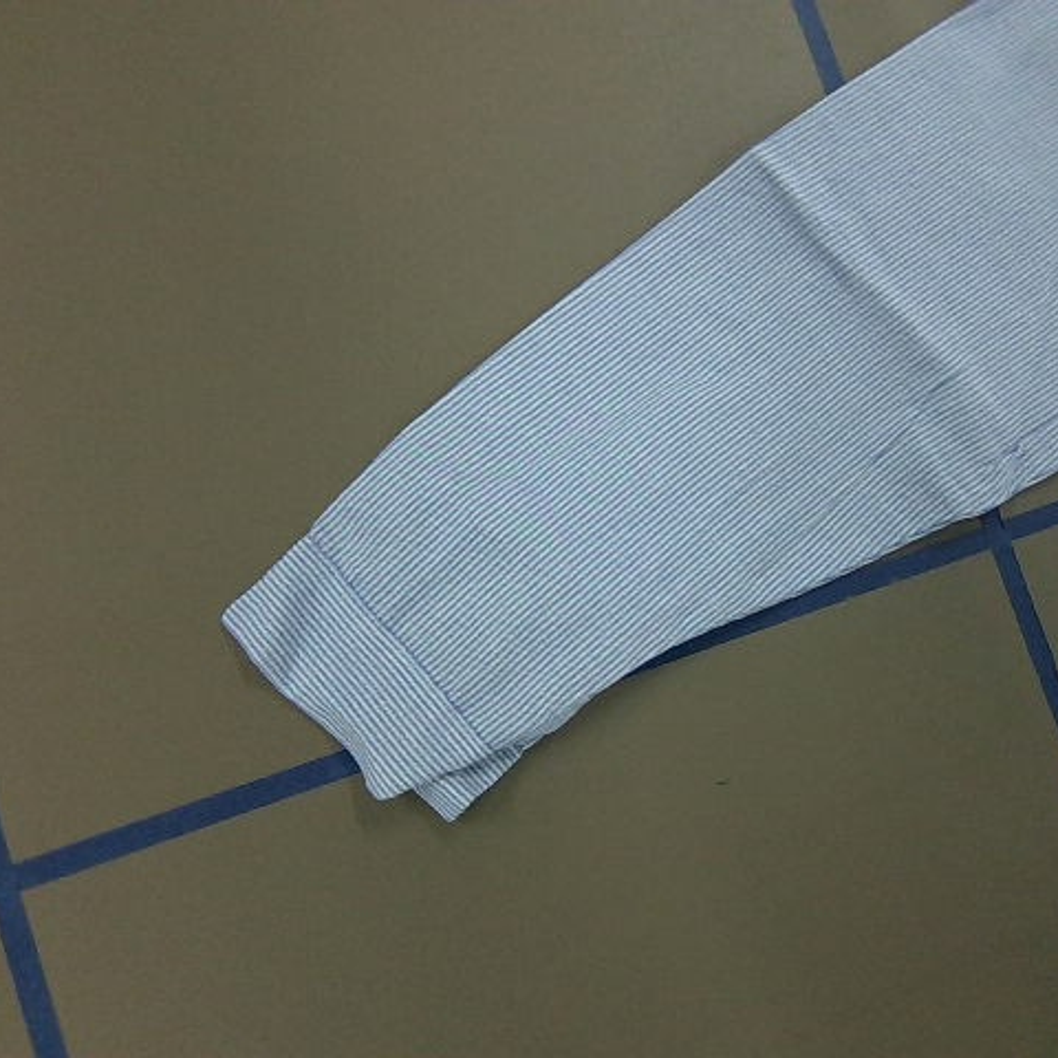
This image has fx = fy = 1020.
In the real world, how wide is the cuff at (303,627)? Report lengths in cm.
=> 4.2
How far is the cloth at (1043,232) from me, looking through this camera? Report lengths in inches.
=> 17.8
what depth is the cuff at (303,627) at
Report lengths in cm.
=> 38.0
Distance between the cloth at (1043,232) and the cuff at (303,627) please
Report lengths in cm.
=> 35.5
